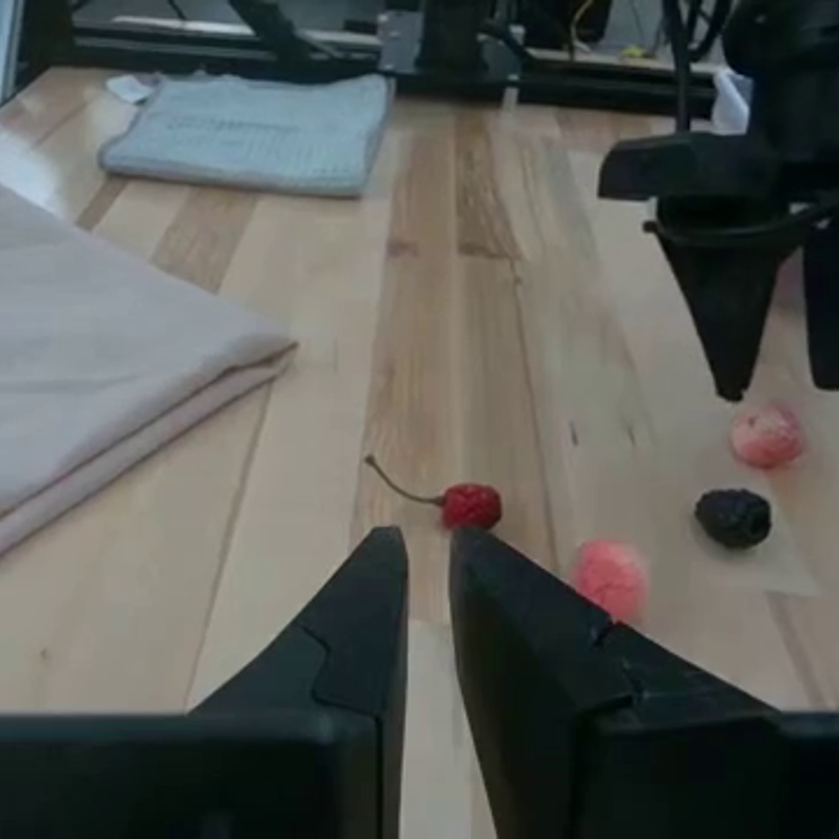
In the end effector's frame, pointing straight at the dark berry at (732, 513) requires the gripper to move down.
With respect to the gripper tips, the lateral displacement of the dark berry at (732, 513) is 13.0cm right.
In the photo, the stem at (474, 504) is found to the right of the gripper.
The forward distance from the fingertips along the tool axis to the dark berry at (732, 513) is 15.7cm.
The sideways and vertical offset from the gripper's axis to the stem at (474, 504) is 3.3cm right and 7.2cm down.
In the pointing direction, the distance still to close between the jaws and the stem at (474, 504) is 15.8cm.
